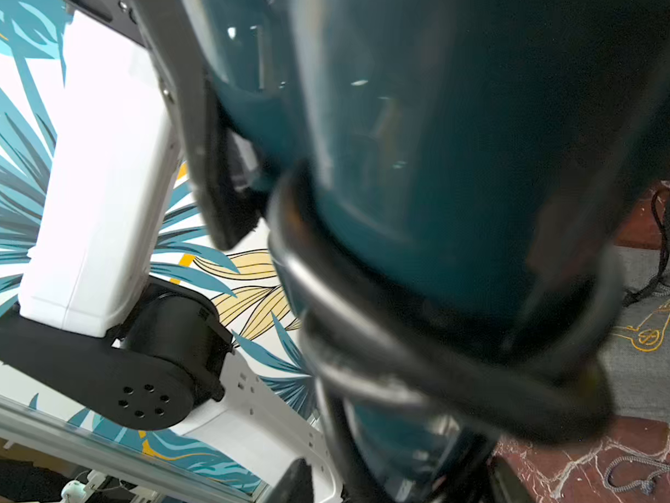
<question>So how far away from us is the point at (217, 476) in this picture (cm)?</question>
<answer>The point at (217, 476) sits about 74.8 cm away.</answer>
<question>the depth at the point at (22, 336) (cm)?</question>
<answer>The depth is 25.9 cm.</answer>
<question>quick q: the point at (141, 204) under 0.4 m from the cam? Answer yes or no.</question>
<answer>yes</answer>
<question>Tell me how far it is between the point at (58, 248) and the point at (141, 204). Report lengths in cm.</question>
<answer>Close to 5.7 cm.</answer>
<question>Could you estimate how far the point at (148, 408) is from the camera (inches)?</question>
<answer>About 11.4 in from the camera.</answer>
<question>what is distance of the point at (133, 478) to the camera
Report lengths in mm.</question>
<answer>It's 674 mm away.</answer>
